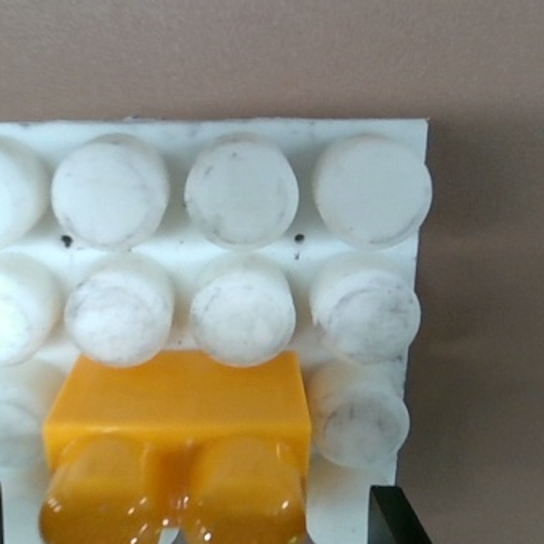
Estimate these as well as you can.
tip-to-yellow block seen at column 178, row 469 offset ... 0 inches to the left, 1 inch up, 1 inch back
